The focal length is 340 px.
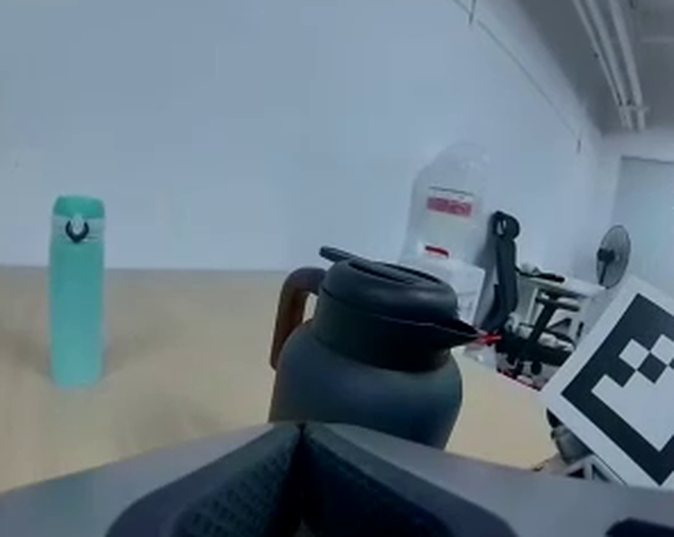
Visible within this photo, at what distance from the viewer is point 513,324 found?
2.35 metres

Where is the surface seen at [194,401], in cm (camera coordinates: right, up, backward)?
(-17.4, -16.7, -39.3)

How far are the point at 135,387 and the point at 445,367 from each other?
1.224 feet

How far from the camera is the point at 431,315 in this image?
0.709 ft

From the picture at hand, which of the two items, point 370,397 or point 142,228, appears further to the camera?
point 142,228

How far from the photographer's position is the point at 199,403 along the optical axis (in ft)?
1.28

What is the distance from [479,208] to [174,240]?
4.271 feet

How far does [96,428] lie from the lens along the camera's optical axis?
0.30m

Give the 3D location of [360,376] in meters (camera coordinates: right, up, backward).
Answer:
(0.015, -0.067, -0.211)

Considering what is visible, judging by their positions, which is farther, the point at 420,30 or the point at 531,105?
the point at 531,105

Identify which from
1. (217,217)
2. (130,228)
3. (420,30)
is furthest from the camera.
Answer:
(420,30)

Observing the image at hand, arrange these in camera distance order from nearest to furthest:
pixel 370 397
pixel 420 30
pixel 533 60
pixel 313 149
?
1. pixel 370 397
2. pixel 313 149
3. pixel 420 30
4. pixel 533 60

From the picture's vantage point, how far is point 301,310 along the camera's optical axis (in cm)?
33.0

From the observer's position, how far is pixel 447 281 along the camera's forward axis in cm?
147.7

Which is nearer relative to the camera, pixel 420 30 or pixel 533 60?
pixel 420 30

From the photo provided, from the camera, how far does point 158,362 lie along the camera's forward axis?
456 millimetres

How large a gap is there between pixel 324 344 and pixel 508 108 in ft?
8.15

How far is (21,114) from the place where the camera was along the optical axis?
0.59 m

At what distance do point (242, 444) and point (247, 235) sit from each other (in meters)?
1.04

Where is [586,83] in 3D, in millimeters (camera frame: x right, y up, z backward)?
(2966, 2127, -3327)

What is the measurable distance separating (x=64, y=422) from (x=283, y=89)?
1079 millimetres

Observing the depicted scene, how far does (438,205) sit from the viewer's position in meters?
1.54

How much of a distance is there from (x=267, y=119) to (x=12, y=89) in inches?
28.71
